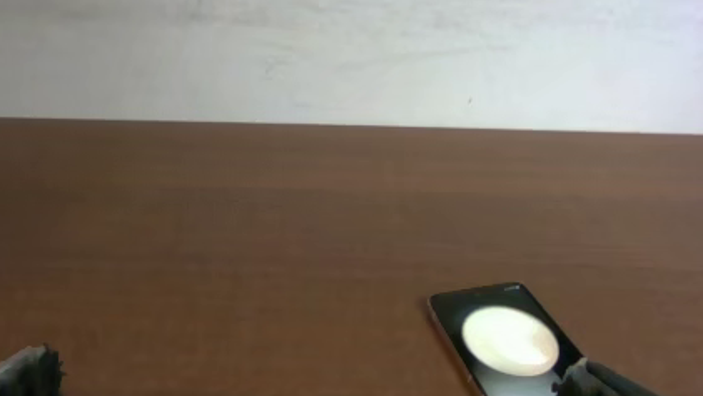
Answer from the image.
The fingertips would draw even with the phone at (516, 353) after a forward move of 17.5 cm.
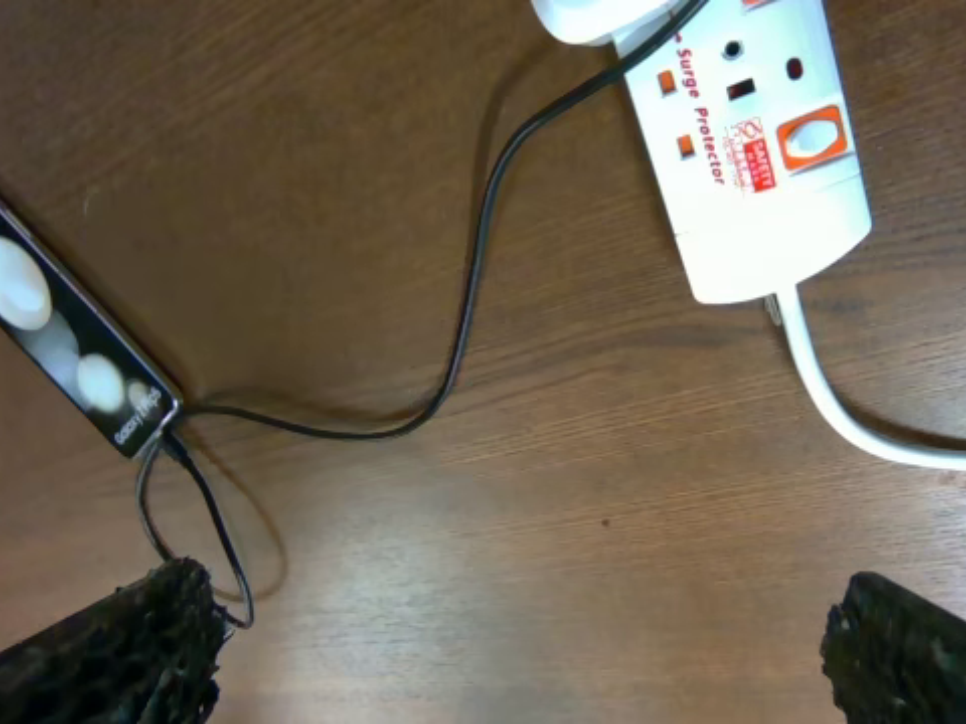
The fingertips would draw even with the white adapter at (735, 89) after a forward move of 16.2 cm.
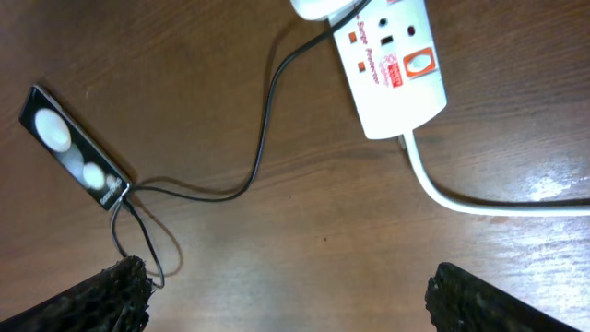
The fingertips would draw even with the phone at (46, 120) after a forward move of 28.7 cm.
